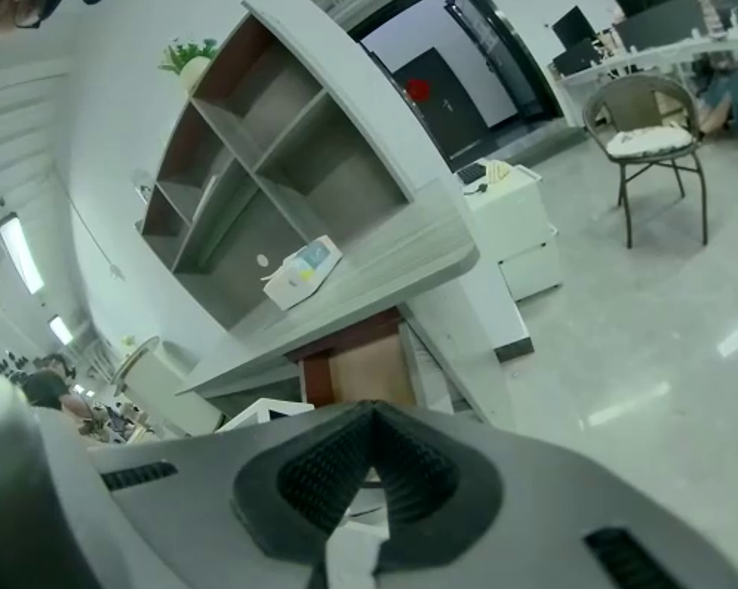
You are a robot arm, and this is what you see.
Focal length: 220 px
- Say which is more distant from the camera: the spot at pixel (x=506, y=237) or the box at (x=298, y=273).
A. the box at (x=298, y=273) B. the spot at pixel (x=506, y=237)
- B
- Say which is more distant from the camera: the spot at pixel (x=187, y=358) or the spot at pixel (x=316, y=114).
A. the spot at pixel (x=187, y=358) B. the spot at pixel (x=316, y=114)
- A
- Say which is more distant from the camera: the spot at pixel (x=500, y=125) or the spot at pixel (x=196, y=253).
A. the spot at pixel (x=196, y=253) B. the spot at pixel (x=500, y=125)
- B
